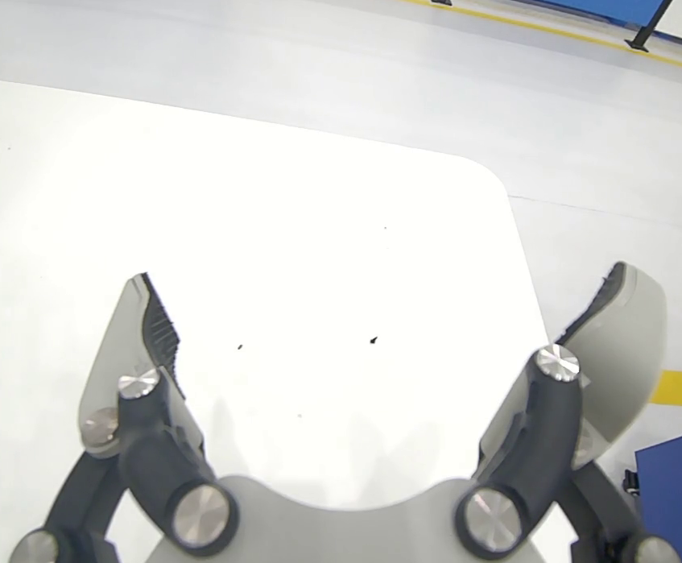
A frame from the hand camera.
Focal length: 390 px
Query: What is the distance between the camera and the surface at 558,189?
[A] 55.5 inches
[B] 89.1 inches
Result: A
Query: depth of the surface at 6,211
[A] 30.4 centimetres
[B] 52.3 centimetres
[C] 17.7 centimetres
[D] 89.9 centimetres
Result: A
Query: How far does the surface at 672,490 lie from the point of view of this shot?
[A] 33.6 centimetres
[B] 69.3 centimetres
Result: B
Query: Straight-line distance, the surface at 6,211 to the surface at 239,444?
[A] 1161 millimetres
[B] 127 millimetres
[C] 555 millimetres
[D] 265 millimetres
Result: D
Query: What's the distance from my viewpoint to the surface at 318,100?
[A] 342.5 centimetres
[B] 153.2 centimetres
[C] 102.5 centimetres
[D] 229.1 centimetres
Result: B
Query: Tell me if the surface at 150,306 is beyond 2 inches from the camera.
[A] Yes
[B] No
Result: A
